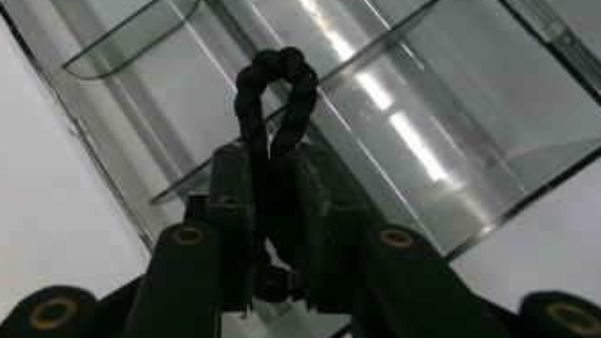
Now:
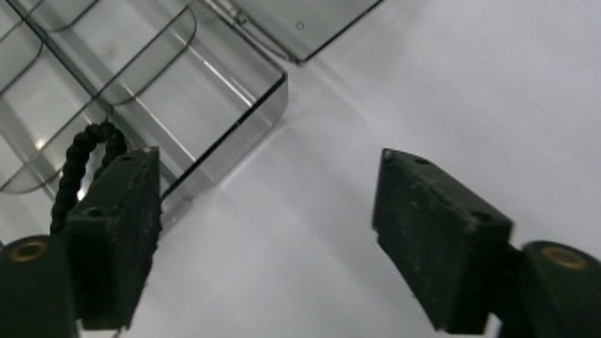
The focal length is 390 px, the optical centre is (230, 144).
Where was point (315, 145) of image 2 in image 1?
[552, 200]
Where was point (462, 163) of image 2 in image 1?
out of view
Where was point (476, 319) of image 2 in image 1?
on the gripper
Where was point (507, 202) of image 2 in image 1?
out of view
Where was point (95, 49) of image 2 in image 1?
[265, 24]
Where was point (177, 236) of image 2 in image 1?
hidden
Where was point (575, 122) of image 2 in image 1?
out of view
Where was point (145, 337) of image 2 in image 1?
out of view
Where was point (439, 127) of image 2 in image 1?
out of view
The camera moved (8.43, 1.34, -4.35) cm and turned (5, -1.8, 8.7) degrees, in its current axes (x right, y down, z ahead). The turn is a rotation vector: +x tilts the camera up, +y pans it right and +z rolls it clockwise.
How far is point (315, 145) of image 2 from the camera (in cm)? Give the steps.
In image 1: (552, 200)
Lens distortion: small
Without the rotation = (552, 200) rotated by (-5, 1.8, -8.7) degrees = (585, 185)
Shift in x = 585 − 315 = 270 px
Pixels from centre = 585 − 230 = 355 px
Depth = (focal length × move right − pixels from centre × move ahead) / shift = (390 × 8.43 − 355 × (-4.35)) / 270 = (3287.7 − (-1544.25)) / 270 = 4831.95 / 270 = 17.9 cm
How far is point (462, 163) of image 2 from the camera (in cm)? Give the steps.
In image 1: out of view, so can't triangulate
Estimated depth ≈ 16.5 cm
